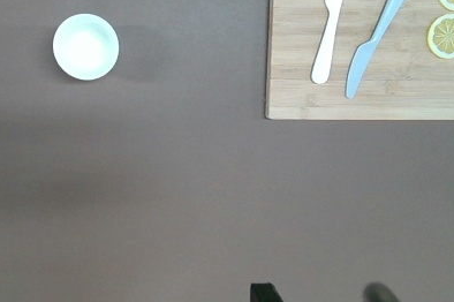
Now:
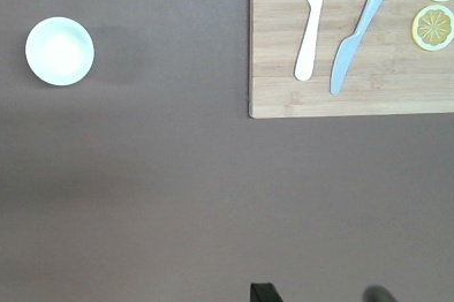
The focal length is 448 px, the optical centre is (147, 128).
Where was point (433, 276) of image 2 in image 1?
[442, 281]
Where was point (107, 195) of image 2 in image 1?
[124, 190]
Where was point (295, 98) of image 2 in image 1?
[311, 101]
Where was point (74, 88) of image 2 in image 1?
[97, 83]
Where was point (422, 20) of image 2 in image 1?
[437, 28]
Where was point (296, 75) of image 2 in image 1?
[313, 78]
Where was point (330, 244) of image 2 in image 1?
[340, 246]
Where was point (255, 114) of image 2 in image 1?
[271, 115]
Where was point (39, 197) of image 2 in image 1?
[58, 190]
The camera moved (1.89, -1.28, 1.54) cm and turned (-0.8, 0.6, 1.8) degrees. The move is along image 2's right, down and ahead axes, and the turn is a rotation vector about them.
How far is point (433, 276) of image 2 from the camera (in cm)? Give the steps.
Match in image 1: (442, 281)
Lens distortion: small
With the camera's turn undone = (442, 281) rotated by (0.8, -0.6, -1.8) degrees = (439, 264)
Parallax in y = 264 - 276 = -12 px
Pixels from centre = 264 - 128 = 136 px
Depth = (focal length * move down - pixels from centre * move ahead) / parallax = (448 * (-1.28) - 136 * 1.54) / (-12) = (-573.44 - 209.44) / (-12) = -782.88 / (-12) = 65.2 cm
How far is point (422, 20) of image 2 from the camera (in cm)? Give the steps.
Match in image 1: (437, 28)
Lens distortion: small
With the camera's turn undone = (437, 28) rotated by (0.8, -0.6, -1.8) degrees = (428, 13)
Parallax in y = 13 - 20 = -7 px, too small to triangulate
Estimated depth ~ 57.7 cm
